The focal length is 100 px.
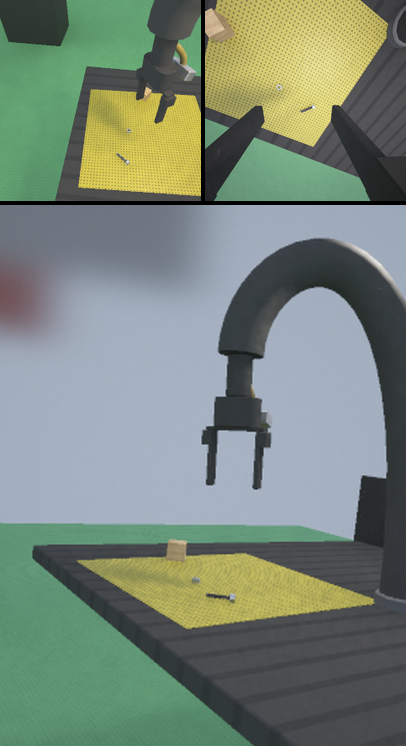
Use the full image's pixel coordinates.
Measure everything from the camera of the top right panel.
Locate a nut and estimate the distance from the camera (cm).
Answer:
(278,88), 26.8 cm

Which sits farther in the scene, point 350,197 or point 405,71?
point 350,197

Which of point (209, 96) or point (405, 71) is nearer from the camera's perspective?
point (209, 96)

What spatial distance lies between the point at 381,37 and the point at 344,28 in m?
0.100

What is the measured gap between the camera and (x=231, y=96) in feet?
0.890

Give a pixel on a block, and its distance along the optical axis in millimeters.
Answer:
(217, 26), 191 millimeters

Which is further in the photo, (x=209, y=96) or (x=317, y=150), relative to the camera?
(x=317, y=150)

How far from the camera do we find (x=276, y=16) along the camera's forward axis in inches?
8.74

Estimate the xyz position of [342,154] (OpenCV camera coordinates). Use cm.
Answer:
(14.1, 20.4, 37.4)

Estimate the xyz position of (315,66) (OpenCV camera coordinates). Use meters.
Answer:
(0.027, -0.091, 0.263)

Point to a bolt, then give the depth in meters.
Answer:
[308, 109], 0.291 meters

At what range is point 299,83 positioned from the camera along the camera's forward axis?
274 millimetres

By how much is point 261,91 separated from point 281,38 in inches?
5.68

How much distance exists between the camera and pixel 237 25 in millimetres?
221

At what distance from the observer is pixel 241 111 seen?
11.29 inches

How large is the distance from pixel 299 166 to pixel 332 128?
130.6 centimetres

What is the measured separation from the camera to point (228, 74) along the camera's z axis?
253 millimetres

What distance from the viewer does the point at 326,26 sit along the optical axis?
0.235 m

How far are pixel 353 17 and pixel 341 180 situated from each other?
1947 millimetres

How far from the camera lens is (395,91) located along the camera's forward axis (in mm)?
306
